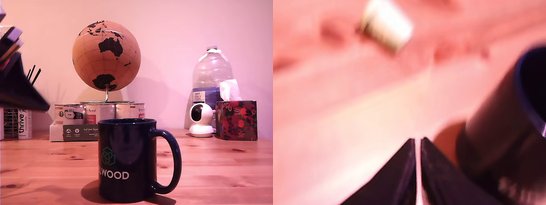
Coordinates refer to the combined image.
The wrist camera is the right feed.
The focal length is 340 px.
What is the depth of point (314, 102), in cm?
25.8
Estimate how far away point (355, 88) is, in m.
0.28
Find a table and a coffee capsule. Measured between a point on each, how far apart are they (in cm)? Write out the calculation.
Table: pixel (275, 115), depth: about 24.4 cm
Coffee capsule: pixel (385, 22), depth: about 32.5 cm
Offset across the image: about 10.8 cm
Depth offset = 32.5 - 24.4 = 8.1 cm
Straight-line distance = sqrt(offset across the image^2 + depth offset^2) = sqrt(10.8^2 + 8.1^2) = 13.5 cm
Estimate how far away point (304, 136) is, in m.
0.24
